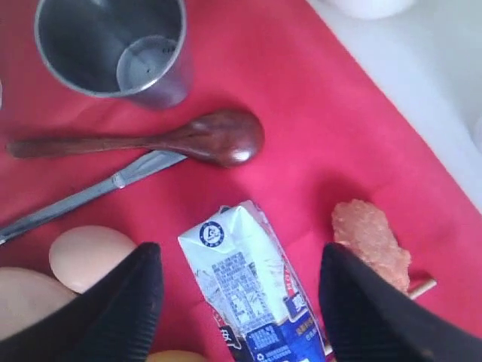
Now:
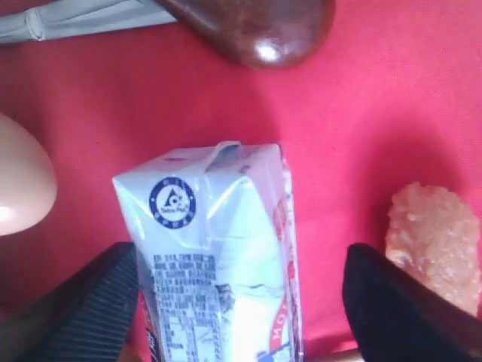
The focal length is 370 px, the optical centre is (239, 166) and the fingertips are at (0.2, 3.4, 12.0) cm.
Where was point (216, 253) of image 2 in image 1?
[241, 249]
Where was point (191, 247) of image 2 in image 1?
[228, 252]
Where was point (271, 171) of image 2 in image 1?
[251, 207]
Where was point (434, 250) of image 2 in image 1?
[358, 233]
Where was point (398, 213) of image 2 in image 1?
[335, 220]
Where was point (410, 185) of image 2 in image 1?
[338, 203]
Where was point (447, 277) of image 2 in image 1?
[371, 246]
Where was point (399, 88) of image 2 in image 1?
[313, 155]
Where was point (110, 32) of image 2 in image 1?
[156, 173]
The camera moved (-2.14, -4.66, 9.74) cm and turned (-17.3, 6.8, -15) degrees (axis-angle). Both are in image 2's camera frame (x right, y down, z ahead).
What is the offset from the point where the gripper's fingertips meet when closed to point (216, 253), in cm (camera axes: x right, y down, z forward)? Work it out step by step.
Same point in image 1: (241, 249)
Lens distortion: small
With the camera's turn undone = (241, 249) rotated by (17.3, -6.8, 15) degrees = (191, 129)
Shift in y = 129 - 253 = -124 px
Pixels from centre = 129 - 166 = -37 px
Depth = (focal length × move down - pixels from centre × move ahead) / shift = (370 × (-4.66) - (-37) × 9.74) / (-124) = (-1724.2 - (-360.38)) / (-124) = -1363.82 / (-124) = 11.0 cm
Right of the camera = (x - centre x) × depth / focal length = (216 - 239) × 11.0 / 370 = -0.7 cm
Down from the camera = (y - centre y) × depth / focal length = (253 - 166) × 11.0 / 370 = 2.6 cm
From the fingertips = (right, down, depth) - fingertips = (-0.7, 2.6, 11.0) - (0.2, 3.4, 12.0) = (-0.9, -0.8, -1.0) cm
Between the fingers? maybe
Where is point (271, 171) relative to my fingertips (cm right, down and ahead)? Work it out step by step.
Same point in image 1: (251, 207)
Lens distortion: small
With the camera's turn undone = (251, 207) rotated by (17.3, -6.8, 15) degrees = (211, 91)
Shift in y = 91 - 171 = -80 px
Pixels from centre = 91 - 166 = -75 px
Depth = (focal length × move down - pixels from centre × move ahead) / shift = (370 × (-4.66) - (-75) × 9.74) / (-80) = (-1724.2 - (-730.5)) / (-80) = -993.7 / (-80) = 12.4 cm
Right of the camera = (x - centre x) × depth / focal length = (271 - 239) × 12.4 / 370 = 1.1 cm
Down from the camera = (y - centre y) × depth / focal length = (171 - 166) × 12.4 / 370 = 0.2 cm
From the fingertips = (right, down, depth) - fingertips = (1.1, 0.2, 12.4) - (0.2, 3.4, 12.0) = (0.9, -3.2, 0.4) cm
Between the fingers? no
